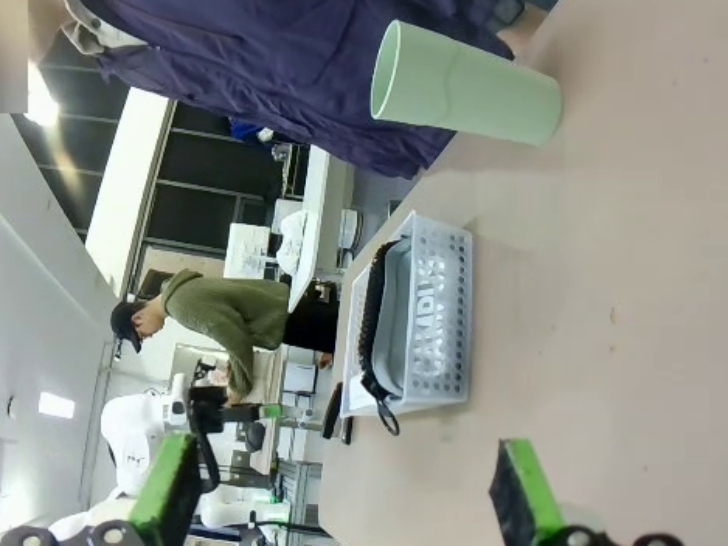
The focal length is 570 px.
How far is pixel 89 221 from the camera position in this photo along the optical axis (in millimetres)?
4848

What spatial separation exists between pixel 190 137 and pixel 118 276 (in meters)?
1.474

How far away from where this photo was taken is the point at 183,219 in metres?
5.053

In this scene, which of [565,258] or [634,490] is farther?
[565,258]

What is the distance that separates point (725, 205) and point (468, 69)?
8.76 inches

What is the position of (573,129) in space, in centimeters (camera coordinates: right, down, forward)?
(18.1, -12.2, 45.4)

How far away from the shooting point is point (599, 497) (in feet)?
1.148

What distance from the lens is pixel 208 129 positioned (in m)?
4.860

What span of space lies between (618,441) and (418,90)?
29.0 centimetres

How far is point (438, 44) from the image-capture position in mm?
411

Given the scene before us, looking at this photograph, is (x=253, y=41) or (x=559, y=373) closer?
(x=559, y=373)

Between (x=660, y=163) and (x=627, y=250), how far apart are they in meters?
0.065

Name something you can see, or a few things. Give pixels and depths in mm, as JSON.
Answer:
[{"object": "cup", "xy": [463, 86], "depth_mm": 421}, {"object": "basket", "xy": [438, 309], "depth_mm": 570}]

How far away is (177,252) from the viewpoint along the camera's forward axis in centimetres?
512.4

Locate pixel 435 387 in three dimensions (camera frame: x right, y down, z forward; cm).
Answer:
(7.2, 11.2, 55.2)

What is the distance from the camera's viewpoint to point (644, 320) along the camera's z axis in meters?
0.344

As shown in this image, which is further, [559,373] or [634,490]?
[559,373]

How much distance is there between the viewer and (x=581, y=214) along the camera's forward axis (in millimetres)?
435
